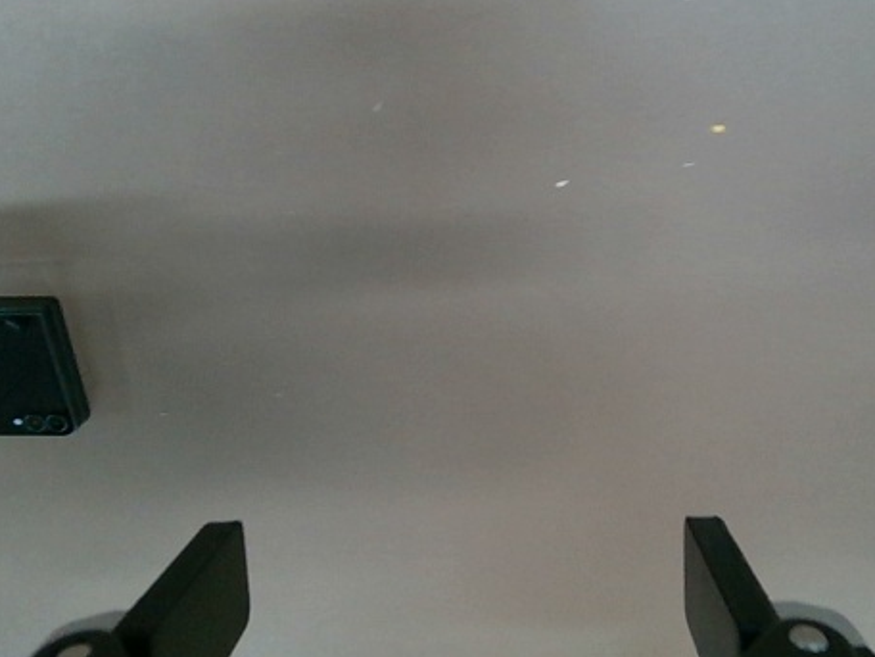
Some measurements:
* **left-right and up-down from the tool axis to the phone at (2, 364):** 10.8 inches to the left, then 1.0 inches down
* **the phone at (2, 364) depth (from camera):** 16.2 inches
